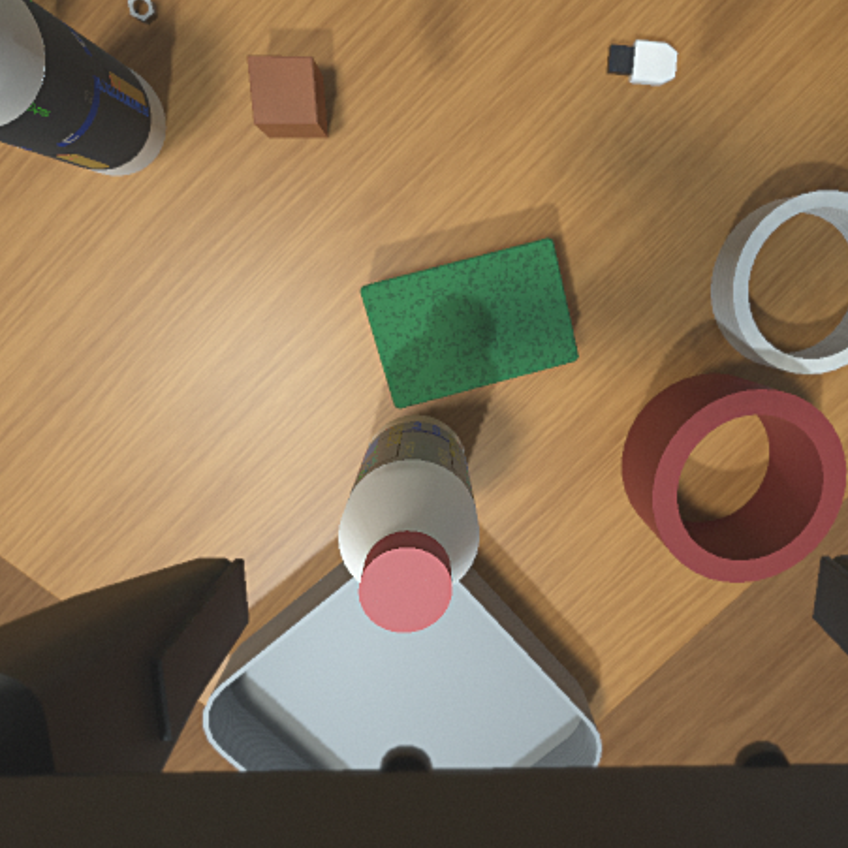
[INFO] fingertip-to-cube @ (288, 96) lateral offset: Left by 9.2 centimeters
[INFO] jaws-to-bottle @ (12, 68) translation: Left by 15.0 centimeters, up by 11.6 centimeters and forward by 9.8 centimeters
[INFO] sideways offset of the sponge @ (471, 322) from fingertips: Left by 1.4 centimeters
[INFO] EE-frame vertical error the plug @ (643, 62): Up by 15.5 centimeters
